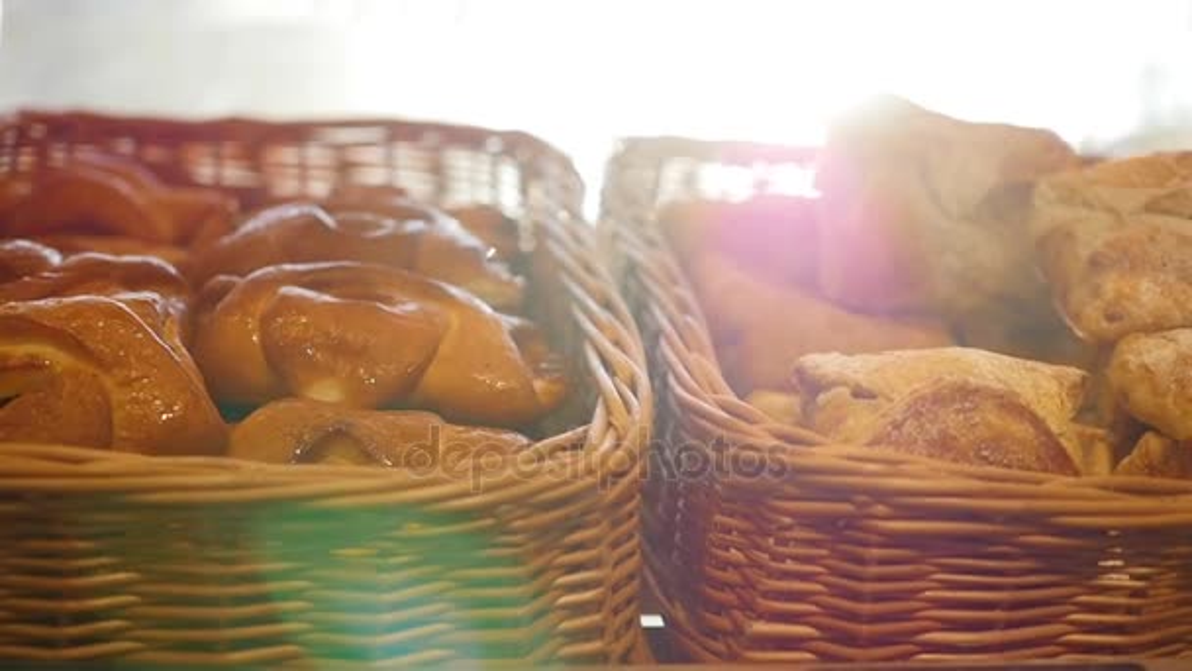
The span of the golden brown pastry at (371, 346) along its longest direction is 13.0 cm.
